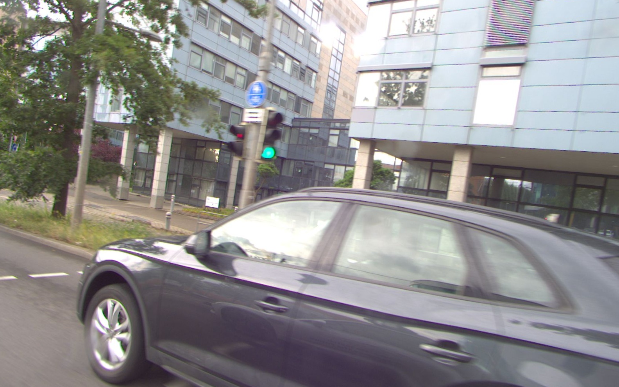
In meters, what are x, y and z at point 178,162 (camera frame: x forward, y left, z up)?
(38.13, 12.86, 2.88)

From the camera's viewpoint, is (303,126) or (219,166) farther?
(303,126)

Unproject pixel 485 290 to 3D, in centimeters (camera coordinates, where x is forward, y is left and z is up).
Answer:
(309, -144, -76)

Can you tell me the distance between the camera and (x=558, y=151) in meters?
15.2

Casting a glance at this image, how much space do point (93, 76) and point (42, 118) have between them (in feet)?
10.1

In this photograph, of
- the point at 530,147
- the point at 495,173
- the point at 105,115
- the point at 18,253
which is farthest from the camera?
the point at 105,115

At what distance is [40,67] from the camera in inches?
432

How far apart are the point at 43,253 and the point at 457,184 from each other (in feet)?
51.0

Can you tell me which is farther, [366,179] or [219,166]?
[219,166]

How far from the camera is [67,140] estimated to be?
11.6 m

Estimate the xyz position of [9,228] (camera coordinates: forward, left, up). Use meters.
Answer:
(9.61, 7.41, -0.85)

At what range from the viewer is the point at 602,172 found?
60.1ft

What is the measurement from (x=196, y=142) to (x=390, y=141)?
23.0 meters

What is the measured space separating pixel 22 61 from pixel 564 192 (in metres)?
23.5

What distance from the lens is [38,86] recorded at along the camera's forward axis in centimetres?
1124

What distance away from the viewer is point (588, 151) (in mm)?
14370

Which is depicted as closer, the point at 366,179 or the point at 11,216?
the point at 11,216

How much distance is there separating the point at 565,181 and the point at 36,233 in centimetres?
2264

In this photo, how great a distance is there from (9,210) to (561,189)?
934 inches

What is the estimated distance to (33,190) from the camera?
1053cm

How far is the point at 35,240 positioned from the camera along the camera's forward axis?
8.73m

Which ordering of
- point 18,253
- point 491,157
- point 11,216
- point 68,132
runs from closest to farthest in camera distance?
1. point 18,253
2. point 11,216
3. point 68,132
4. point 491,157

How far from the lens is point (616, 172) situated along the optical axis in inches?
702
